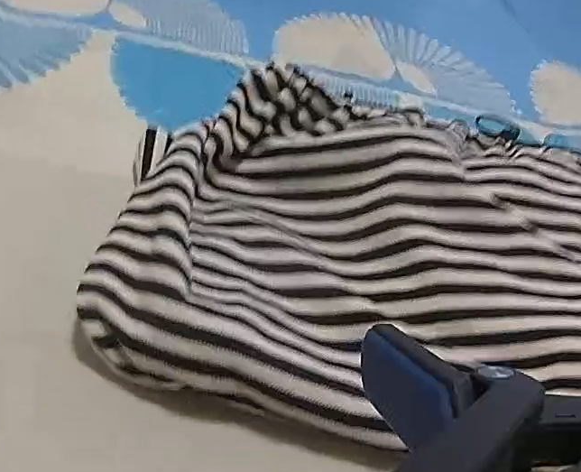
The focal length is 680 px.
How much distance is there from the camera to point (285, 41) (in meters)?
0.675

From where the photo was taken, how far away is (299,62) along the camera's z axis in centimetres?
64.9

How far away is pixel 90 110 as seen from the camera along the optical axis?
1.684 feet

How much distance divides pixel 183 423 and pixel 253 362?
51 mm

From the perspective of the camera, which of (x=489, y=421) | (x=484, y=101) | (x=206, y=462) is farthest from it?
(x=484, y=101)

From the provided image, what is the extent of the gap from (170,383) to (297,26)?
47.6 centimetres

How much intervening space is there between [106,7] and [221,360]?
441mm

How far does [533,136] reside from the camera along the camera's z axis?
0.667m

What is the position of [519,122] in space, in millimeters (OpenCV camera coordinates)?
(246, -115, 679)

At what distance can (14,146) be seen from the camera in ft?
1.511

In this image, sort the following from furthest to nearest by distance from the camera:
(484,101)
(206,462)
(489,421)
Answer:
(484,101) → (206,462) → (489,421)

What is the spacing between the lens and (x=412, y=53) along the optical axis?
0.730m

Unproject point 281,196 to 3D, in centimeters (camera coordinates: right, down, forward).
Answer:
(-0.6, -2.7, 45.1)

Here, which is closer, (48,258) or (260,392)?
(260,392)

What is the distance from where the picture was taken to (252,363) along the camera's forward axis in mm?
348

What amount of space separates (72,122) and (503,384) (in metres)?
0.459

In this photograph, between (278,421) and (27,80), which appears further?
(27,80)

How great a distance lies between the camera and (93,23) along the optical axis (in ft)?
1.990

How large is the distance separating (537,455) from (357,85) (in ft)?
1.920

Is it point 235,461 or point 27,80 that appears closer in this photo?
point 235,461

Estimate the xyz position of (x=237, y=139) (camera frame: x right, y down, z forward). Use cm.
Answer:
(-3.6, -6.6, 45.9)

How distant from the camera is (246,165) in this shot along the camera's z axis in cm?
45.8

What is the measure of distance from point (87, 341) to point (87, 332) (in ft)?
0.062
